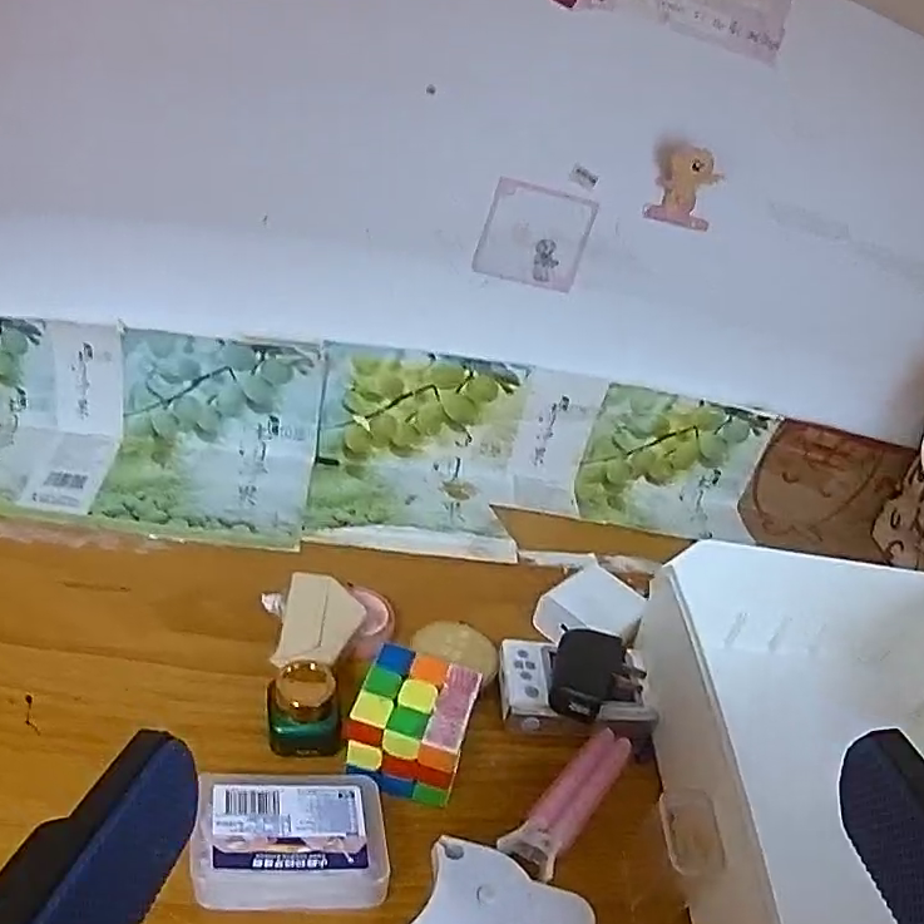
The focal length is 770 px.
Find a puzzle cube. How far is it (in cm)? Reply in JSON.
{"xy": [415, 705], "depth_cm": 36.4}
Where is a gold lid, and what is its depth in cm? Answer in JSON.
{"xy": [304, 687], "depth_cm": 37.0}
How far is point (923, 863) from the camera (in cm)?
7.9
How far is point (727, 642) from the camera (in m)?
0.532
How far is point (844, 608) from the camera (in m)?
0.527
